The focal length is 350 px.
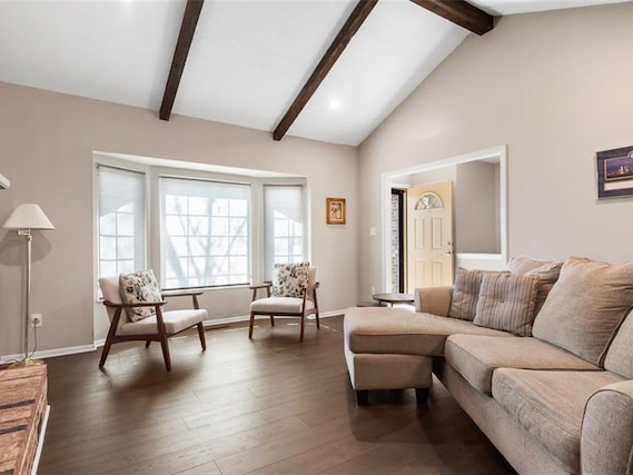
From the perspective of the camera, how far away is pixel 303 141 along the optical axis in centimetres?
484

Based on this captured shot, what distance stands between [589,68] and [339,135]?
2874 mm

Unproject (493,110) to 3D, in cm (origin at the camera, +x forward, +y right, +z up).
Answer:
(343, 177, 127)

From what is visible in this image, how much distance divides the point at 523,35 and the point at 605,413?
3.43m

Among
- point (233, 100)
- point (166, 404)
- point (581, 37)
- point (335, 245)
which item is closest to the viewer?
point (166, 404)

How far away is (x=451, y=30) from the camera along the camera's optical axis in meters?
3.62

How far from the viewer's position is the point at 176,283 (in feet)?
14.5

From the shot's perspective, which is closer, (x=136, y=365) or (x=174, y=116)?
(x=136, y=365)

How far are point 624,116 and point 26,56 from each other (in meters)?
4.83

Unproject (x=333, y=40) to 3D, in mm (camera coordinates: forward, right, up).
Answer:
(3459, 170, 1960)

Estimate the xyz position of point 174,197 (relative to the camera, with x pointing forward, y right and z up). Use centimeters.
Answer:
(442, -178, 50)

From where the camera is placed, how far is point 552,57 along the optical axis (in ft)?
9.78

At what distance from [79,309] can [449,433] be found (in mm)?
3447

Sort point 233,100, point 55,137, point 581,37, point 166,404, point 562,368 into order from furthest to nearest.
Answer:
1. point 233,100
2. point 55,137
3. point 581,37
4. point 166,404
5. point 562,368

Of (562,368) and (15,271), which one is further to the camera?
(15,271)

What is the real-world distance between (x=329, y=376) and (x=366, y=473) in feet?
3.77

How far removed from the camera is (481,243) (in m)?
5.26

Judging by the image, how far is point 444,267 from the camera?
5197 mm

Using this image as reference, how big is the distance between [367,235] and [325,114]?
1.79m

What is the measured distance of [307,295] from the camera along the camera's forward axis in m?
4.16

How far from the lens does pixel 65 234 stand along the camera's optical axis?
3401 millimetres

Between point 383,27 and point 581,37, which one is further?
point 383,27

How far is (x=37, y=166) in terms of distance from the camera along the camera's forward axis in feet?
10.8
